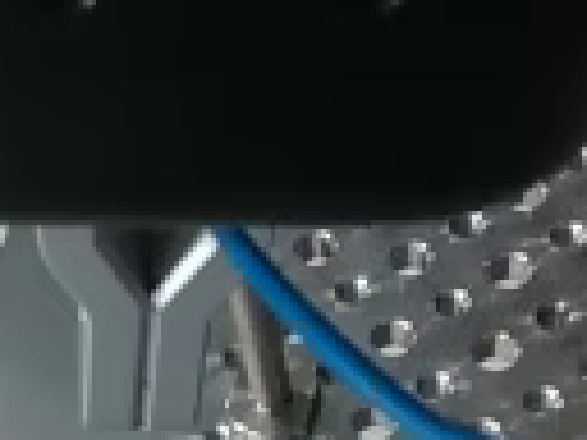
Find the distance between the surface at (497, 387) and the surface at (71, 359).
They're about 0.088 metres apart.
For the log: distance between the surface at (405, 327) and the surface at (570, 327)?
I'd say 0.032 metres.
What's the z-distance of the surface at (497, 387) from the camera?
It's about 0.286 metres away.
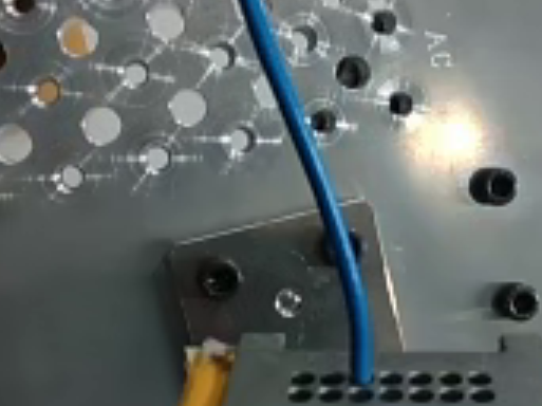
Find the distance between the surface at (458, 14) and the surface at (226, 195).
They're about 0.072 metres apart.
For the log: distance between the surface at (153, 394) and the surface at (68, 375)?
I'd say 0.020 metres.
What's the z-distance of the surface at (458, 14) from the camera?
It's about 0.233 metres away.
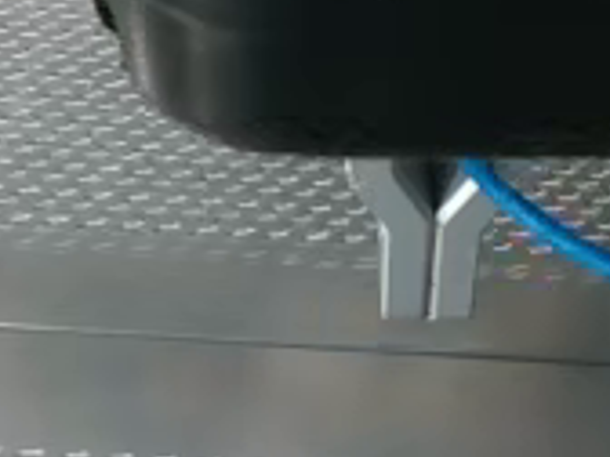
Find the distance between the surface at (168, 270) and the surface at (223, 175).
They're about 0.073 metres apart.
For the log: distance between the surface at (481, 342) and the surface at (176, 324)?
I'd say 0.152 metres.
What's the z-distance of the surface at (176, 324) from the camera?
It's about 0.550 metres away.
